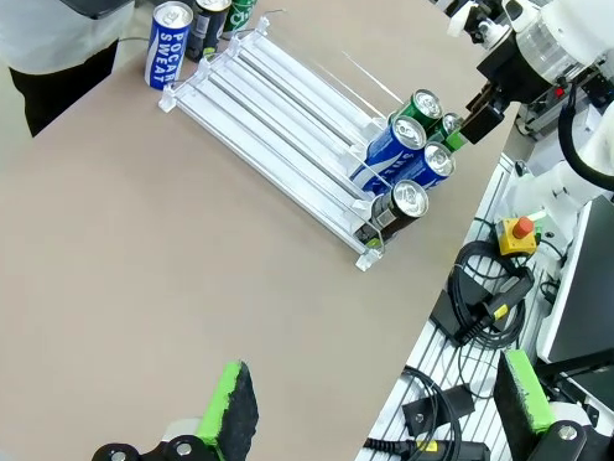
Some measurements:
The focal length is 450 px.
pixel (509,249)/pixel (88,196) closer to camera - Pixel (88,196).
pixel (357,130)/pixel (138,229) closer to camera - Pixel (138,229).
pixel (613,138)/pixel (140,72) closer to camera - Pixel (140,72).
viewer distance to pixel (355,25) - 0.824 m.
